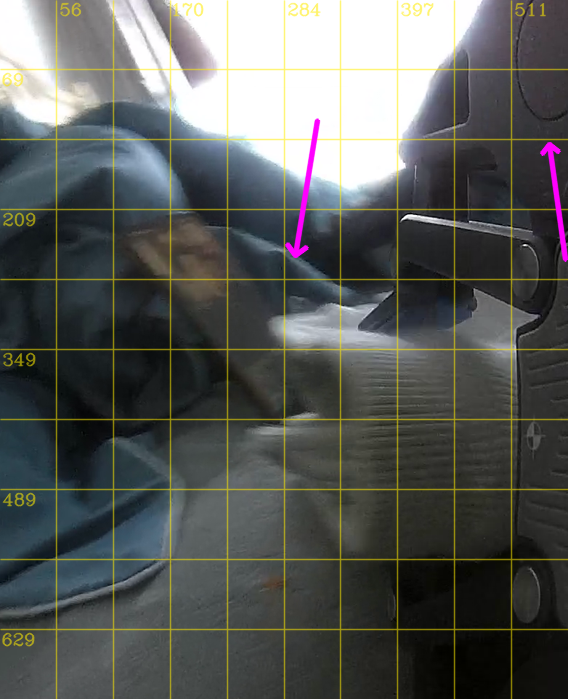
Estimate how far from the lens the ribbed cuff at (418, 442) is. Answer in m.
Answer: roughly 0.098 m
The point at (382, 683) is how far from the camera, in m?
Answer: roughly 0.103 m
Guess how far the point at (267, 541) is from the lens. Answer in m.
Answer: roughly 0.170 m
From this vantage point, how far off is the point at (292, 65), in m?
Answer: roughly 2.478 m
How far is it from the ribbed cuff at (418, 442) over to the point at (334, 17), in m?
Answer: roughly 2.925 m
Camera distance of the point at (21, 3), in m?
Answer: roughly 1.572 m
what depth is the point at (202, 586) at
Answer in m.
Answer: roughly 0.153 m
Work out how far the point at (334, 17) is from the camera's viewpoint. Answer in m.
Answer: roughly 2.434 m
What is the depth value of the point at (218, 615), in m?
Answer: roughly 0.136 m
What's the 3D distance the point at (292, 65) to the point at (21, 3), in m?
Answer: roughly 1.343 m
